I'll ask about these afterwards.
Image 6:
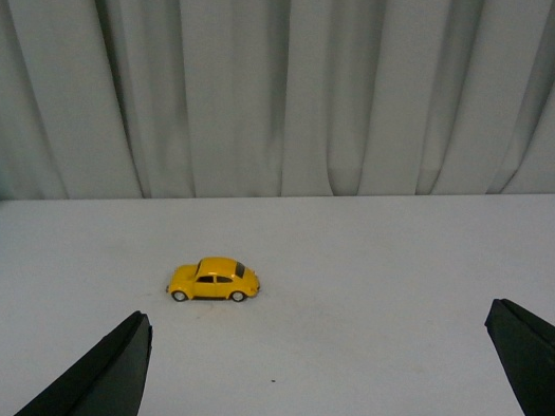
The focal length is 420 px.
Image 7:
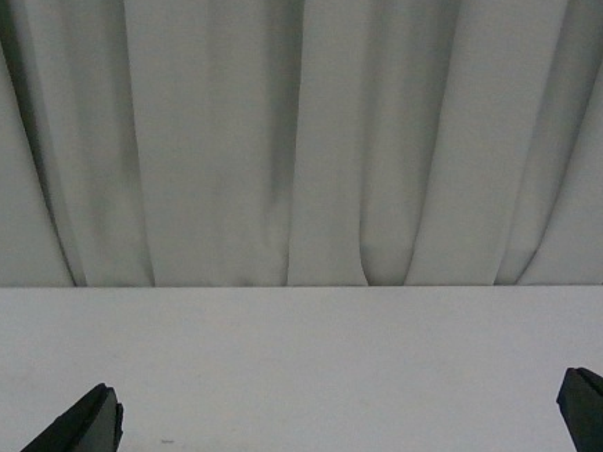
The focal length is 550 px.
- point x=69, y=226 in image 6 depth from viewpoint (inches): 25.6
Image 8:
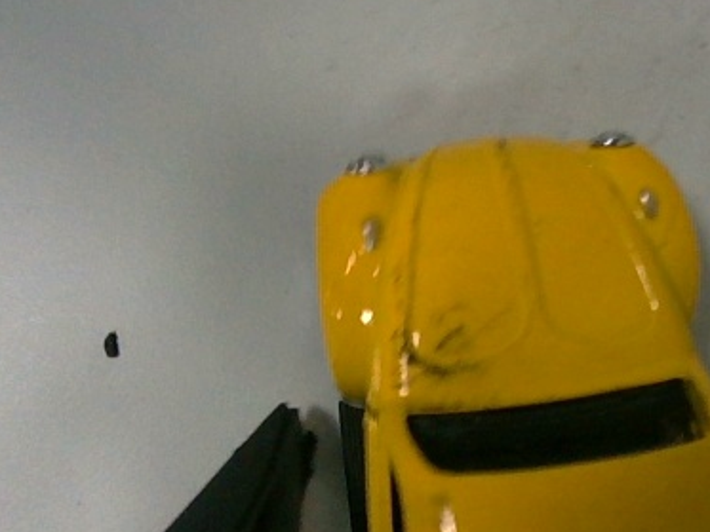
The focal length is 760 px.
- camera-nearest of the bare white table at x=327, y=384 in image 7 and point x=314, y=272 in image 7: bare white table at x=327, y=384 in image 7
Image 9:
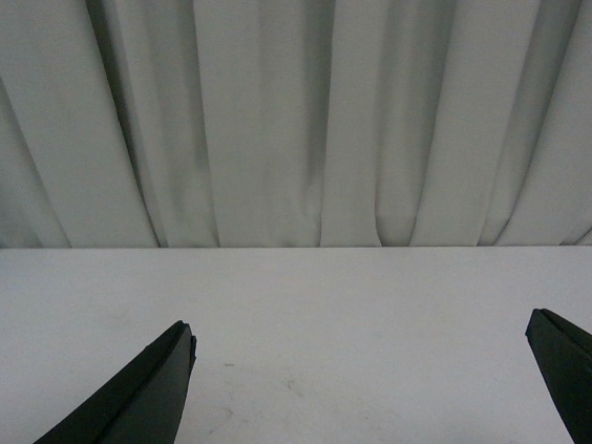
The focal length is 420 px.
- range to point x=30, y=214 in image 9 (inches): 22.9
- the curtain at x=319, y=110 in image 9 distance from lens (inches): 18.8
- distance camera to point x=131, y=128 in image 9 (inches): 20.1
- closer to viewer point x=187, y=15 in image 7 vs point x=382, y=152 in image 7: point x=187, y=15 in image 7
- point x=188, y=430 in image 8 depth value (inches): 4.2
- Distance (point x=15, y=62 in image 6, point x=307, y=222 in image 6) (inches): 18.0
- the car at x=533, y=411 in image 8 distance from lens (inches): 3.1
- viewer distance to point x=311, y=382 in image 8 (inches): 4.2
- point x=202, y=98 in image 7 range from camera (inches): 18.3
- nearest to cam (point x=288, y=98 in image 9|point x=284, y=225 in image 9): point x=288, y=98 in image 9
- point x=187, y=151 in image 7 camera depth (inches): 19.3
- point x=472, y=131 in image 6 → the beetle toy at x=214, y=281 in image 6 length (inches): 16.8
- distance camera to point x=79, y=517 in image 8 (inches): 4.2
